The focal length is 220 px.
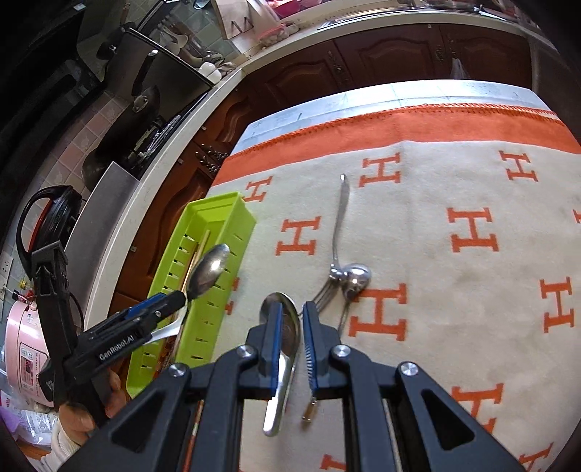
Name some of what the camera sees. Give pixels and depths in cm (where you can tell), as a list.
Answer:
- pink appliance (22, 345)
- small spoon (354, 278): 17.7 cm
- fork (338, 232): 21.0 cm
- large steel spoon (287, 328)
- orange-and-cream cloth (454, 174): 17.0 cm

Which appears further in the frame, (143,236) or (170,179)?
(170,179)

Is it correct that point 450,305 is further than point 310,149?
No

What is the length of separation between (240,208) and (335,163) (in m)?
0.127

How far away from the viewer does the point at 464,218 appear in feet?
0.494

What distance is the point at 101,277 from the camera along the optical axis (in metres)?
0.292

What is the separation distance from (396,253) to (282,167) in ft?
0.669

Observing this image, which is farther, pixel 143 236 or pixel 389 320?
pixel 143 236

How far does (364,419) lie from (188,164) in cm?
58.1

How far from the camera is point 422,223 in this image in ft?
0.559

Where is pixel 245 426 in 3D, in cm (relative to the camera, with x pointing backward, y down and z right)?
(-16.0, 16.7, -4.4)

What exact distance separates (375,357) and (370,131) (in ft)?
0.871

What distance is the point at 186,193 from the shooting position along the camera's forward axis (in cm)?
49.1

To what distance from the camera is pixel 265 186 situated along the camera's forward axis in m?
0.302

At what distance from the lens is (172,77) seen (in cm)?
54.4

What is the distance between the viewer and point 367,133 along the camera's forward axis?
0.255 m

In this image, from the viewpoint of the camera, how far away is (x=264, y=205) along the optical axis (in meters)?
0.284

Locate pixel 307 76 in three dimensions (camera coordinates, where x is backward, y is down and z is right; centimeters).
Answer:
(-60.4, -61.3, 5.4)
